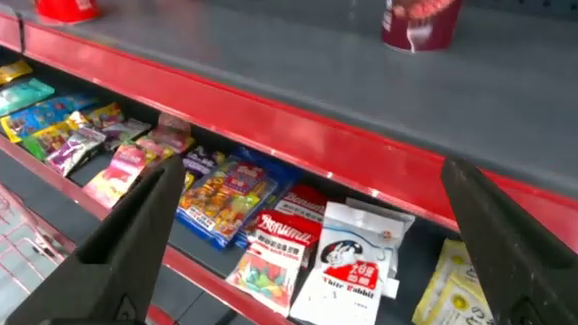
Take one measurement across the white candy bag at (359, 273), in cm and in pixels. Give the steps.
Physical span ≈ 11.8 cm
Endpoints: (315, 260), (385, 281)
Span in the image = √((385 - 315)² + (281 - 260)²) = 73 px
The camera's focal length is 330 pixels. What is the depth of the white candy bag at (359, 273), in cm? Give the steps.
Depth = focal length · physical span / span in the image = 330 · 11.8 / 73 = 53.3 cm
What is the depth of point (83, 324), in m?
0.064
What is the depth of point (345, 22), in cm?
36.9
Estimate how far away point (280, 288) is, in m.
0.552
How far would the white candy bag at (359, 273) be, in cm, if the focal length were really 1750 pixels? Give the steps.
Depth = focal length · physical span / span in the image = 1750 · 11.8 / 73 = 282.9 cm
